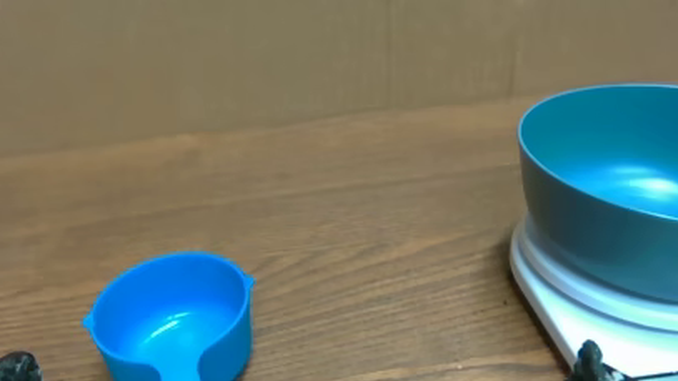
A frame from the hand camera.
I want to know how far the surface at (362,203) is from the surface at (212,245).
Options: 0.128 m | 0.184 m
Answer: 0.128 m
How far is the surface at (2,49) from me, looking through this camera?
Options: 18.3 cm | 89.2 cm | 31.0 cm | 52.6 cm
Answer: 52.6 cm
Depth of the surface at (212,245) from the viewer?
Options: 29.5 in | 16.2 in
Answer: 16.2 in
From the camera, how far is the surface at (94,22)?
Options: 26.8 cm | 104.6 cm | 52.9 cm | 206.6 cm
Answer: 52.9 cm
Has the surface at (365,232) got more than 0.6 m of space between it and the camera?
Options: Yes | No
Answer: No
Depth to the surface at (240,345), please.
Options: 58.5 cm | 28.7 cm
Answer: 28.7 cm
